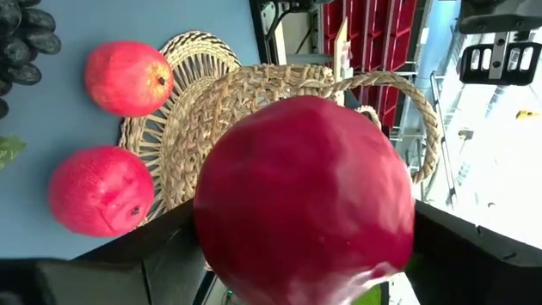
| dist the fruit located at (305,199) to the basket located at (251,100) | 25.5 cm |
| estimated depth of the fruit located at (305,199) | 6.4 cm |
| 3D distance between point (168,156) and point (111,246) | 31.1 cm |
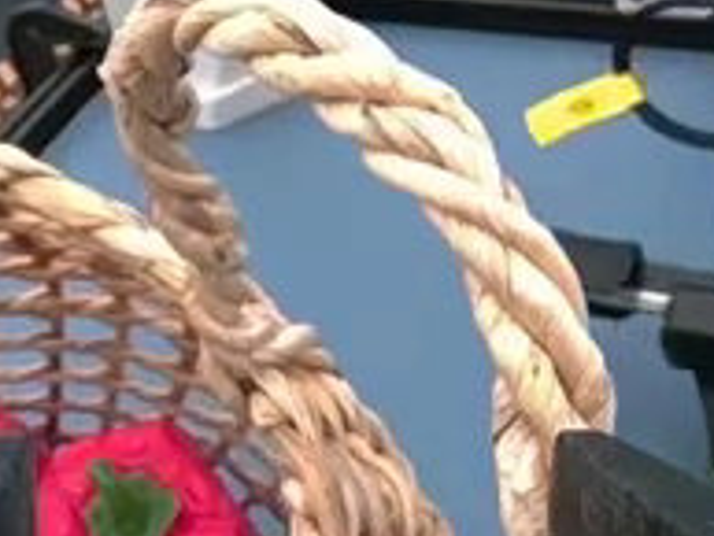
| dist point (194,463) to point (693,426) | 20.0 cm |
| estimated depth of point (693,426) | 47.2 cm |
| 3D distance between point (490,275) and point (623,212) | 45.8 cm |
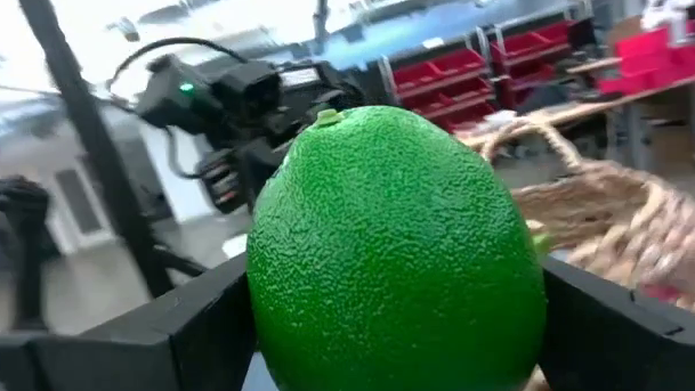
| dist point (320,33) to the green lime located at (395,261) | 467.2 cm |
| estimated depth of the green lime located at (395,261) | 5.9 cm |
| 3D distance between point (563,89) and point (501,102) | 104.4 cm |
